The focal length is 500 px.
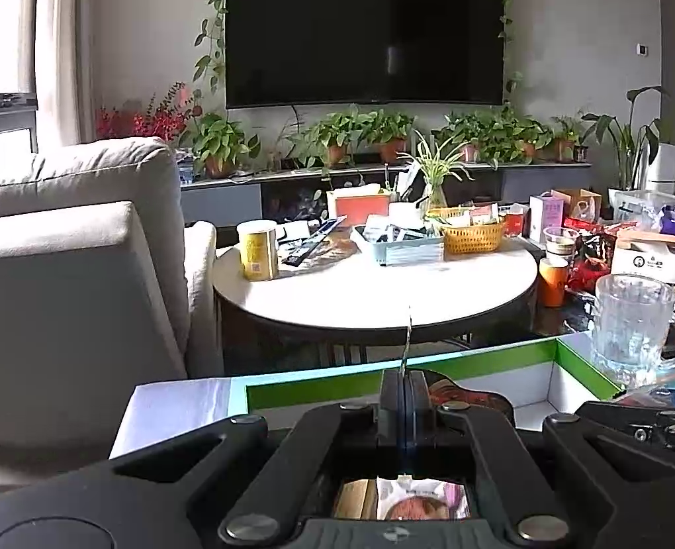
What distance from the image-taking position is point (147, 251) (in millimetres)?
595

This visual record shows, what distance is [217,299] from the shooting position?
1001 mm

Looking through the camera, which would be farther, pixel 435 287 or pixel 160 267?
pixel 435 287

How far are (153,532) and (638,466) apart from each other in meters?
0.078

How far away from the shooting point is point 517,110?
9.051ft

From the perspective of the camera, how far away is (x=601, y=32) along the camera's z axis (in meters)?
2.676

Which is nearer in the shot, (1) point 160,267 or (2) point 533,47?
(1) point 160,267

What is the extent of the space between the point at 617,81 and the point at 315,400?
3405mm

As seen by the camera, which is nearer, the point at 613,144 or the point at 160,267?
the point at 160,267

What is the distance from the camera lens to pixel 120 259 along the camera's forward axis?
0.524 metres

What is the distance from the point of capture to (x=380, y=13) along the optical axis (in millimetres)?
2398

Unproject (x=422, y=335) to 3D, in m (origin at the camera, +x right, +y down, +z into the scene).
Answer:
(0.141, 0.102, 0.820)

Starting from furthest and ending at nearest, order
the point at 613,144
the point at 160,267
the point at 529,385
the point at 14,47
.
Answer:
the point at 613,144
the point at 14,47
the point at 160,267
the point at 529,385

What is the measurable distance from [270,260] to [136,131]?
1.665 meters

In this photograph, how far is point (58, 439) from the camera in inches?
29.84

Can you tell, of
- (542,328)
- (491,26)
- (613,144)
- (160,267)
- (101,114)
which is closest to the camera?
(160,267)

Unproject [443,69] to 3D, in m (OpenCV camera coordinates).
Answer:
(0.570, -1.145, 2.567)

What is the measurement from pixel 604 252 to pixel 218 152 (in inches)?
73.21

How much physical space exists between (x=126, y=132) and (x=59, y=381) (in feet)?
6.436

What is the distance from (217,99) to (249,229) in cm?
166.1

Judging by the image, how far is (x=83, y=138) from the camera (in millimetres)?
2120

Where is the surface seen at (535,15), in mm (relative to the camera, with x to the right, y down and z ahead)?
(1167, -1588, 2559)

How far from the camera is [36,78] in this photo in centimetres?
184.8
